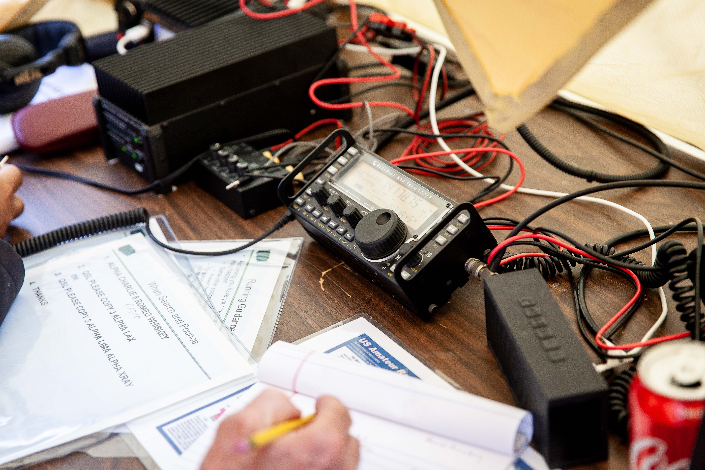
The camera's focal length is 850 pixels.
Operator: What's the coiled black cable @ 118,225's width (cm)?
Robot: 1.5 cm.
Operator: Using depth, how far is the black wire @ 108,186 from the red wire @ 617,315 (cm)?
Robot: 54.5 cm.
Operator: Judging by the image, how wide do you think the black power supply box @ 211,89 is (cm)?
Robot: 12.6 cm.
Operator: What is the longest measurement of the black power supply box @ 211,89 (cm)?
Robot: 26.8 cm.
Operator: Which is closer to where the photo was taken from, the red wire @ 617,315 or the coiled black cable @ 118,225?
Robot: The red wire.
Operator: What's the grasp width for the black wire @ 108,186 (cm)?
Robot: 0.5 cm.
